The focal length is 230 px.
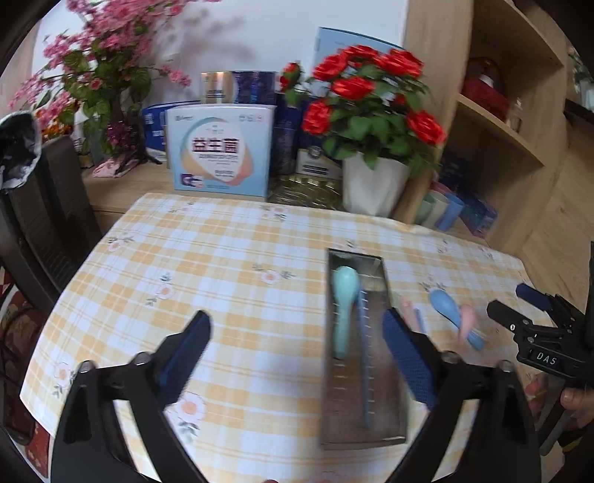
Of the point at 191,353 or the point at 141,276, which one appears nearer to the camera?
the point at 191,353

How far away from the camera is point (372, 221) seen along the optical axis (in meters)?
0.505

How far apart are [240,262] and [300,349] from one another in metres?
0.174

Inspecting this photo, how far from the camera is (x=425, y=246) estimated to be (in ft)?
1.553

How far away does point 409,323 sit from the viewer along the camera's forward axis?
1.029 ft

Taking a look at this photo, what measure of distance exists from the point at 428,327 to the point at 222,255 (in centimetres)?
36.6

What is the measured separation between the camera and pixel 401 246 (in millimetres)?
460

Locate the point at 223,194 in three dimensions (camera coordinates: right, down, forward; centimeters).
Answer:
(-19.3, -14.0, 58.0)

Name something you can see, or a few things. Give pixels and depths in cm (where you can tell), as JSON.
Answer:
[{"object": "blue chopstick", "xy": [366, 353], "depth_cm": 27.2}, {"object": "dark chair", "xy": [48, 208]}, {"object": "steel tray", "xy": [342, 409], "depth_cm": 21.2}, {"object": "teal spoon", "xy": [343, 308], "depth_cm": 30.5}]

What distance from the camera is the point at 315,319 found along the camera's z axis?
1.009ft

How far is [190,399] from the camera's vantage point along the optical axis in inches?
7.75

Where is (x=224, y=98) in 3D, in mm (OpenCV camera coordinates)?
(-194, -407, 509)

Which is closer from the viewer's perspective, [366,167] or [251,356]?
[251,356]

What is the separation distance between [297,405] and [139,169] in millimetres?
874

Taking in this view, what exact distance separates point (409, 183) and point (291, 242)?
0.319 metres

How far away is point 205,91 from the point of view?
0.491 meters

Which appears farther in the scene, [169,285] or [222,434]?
[169,285]

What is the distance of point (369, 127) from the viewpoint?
31.3 cm
